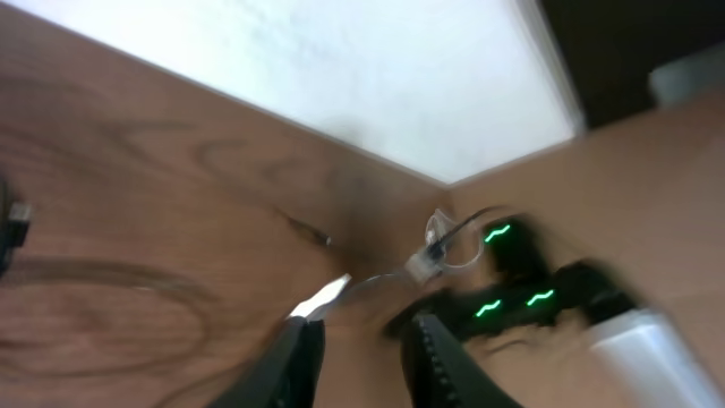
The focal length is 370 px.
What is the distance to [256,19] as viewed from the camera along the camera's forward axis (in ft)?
1.316

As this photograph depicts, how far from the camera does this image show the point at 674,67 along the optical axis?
79.7cm

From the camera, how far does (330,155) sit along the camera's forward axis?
662mm

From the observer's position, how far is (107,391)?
0.999 ft

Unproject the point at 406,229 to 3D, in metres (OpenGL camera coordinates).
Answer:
(0.090, -0.055, -0.809)

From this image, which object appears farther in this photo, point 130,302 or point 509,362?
point 509,362

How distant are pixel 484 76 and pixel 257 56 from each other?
0.363 metres

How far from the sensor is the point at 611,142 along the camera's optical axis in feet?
2.862

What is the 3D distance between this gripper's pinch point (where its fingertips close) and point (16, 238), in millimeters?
336

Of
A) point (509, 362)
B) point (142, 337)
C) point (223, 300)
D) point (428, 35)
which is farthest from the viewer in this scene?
point (509, 362)

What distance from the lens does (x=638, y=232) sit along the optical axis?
2.696 ft

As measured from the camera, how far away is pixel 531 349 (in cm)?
91.8

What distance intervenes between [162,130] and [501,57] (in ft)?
1.599

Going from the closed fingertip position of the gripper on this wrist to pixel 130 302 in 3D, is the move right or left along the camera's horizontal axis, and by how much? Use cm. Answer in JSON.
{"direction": "left", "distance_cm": 21.6}

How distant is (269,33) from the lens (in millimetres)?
423

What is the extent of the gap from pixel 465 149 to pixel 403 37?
442 millimetres

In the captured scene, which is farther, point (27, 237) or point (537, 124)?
point (537, 124)

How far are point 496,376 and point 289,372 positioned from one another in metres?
1.043

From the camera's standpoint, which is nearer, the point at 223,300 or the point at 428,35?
the point at 223,300

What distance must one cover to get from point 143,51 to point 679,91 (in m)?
1.025

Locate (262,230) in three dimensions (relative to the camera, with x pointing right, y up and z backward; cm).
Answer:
(-13.6, -3.5, -48.8)

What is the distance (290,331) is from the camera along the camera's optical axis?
82mm

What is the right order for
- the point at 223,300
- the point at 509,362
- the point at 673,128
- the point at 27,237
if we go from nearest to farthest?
1. the point at 27,237
2. the point at 223,300
3. the point at 673,128
4. the point at 509,362

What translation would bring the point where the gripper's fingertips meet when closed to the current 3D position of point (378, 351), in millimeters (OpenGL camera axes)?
(24, -208, -508)

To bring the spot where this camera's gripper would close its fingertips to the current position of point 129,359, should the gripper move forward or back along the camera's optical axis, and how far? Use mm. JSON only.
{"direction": "forward", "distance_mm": 228}

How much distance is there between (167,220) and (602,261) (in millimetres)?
907

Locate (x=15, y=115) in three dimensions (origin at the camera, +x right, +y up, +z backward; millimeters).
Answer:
(-299, 76, -312)
